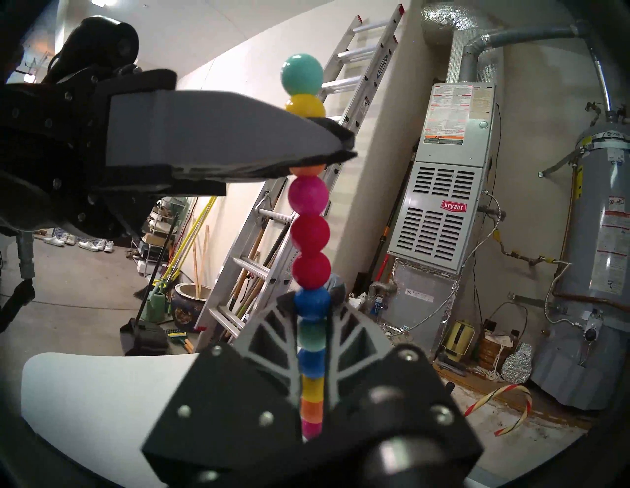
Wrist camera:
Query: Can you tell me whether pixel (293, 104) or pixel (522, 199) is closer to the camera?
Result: pixel (293, 104)
